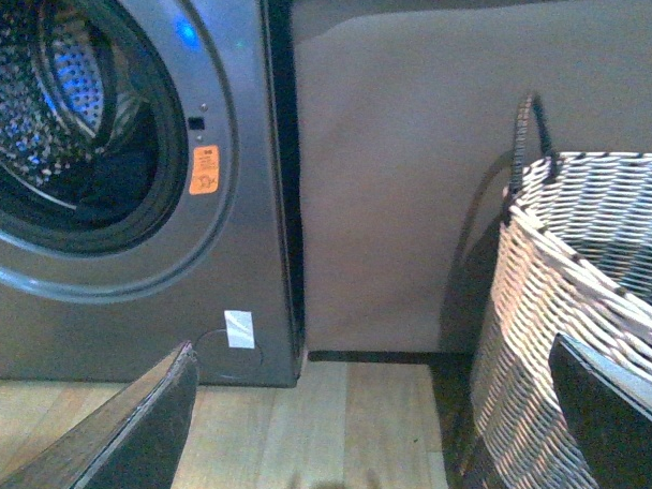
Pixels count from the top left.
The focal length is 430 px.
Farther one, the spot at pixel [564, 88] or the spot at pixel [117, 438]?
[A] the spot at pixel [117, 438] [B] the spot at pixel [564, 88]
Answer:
B
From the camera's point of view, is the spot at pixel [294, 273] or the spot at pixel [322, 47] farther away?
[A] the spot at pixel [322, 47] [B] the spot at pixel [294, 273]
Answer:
B
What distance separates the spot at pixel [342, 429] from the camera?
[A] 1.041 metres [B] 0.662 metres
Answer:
B
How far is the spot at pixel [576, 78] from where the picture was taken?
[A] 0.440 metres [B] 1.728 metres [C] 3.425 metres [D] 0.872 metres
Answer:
A
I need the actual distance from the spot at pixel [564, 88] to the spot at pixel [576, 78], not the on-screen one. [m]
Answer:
0.014 metres
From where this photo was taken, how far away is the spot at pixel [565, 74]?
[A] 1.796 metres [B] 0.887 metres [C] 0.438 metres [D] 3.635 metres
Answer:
C
